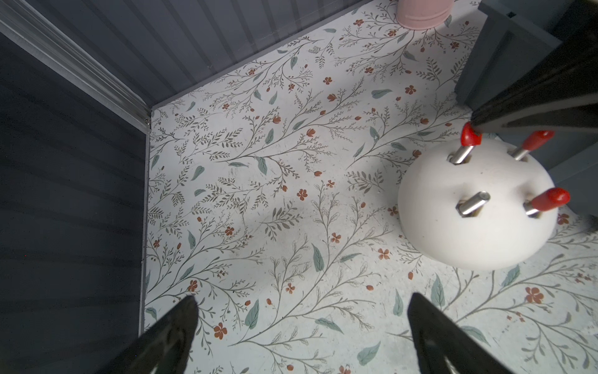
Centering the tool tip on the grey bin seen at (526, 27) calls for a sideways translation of 21.7 centimeters to the right.
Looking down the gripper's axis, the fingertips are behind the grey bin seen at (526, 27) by 17.9 centimeters.
